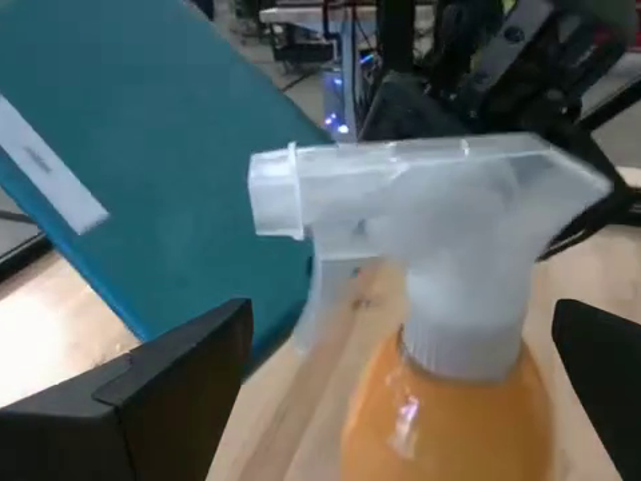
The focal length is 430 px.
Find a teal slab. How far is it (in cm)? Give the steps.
Position in the image: (148, 104)
Endpoints: (48, 234), (240, 57)
Apparent size = √((240 - 48)² + (234 - 57)²) = 261 px
Physical size ≈ 10.0 cm
Depth = focal length · physical size / apparent size = 430 · 10.0 / 261 = 16.5 cm
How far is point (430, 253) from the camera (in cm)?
13.4
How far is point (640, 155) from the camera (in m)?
2.535
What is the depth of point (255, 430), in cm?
32.7
